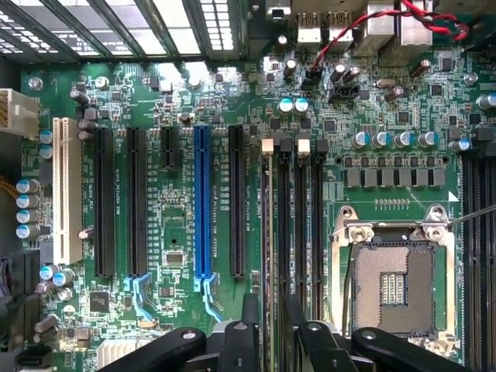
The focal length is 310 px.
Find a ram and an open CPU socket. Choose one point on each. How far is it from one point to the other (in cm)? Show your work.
Ram: pixel (269, 233), depth: about 18.5 cm
Open CPU socket: pixel (395, 287), depth: about 18.7 cm
Difference across the image: about 8.5 cm
Depth difference = 18.7 - 18.5 = 0.2 cm
Straight-line distance = sqrt(difference across the image^2 + depth difference^2) = sqrt(8.5^2 + 0.2^2) = 8.5 cm
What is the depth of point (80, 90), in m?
0.19
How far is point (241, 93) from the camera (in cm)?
19.0
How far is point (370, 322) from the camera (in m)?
0.19
